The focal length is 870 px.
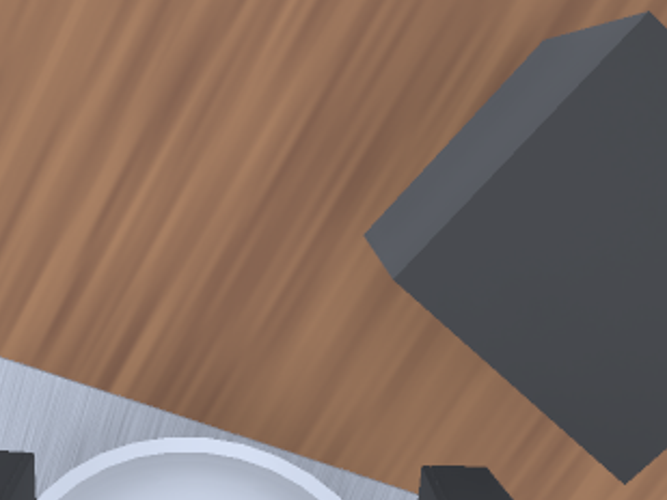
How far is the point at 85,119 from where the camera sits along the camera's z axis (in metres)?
0.170

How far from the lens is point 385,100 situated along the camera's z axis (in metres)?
0.173

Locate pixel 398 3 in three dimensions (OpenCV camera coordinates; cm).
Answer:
(1.1, -4.5, 17.0)

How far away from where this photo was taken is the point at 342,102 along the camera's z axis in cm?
17.2

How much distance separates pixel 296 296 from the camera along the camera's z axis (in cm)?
17.8

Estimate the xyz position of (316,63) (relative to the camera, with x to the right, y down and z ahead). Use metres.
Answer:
(-0.004, -0.035, 0.171)

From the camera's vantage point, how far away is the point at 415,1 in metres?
0.171

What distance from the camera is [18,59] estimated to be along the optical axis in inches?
6.58

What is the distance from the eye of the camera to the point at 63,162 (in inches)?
6.72

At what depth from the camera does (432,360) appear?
0.595 feet
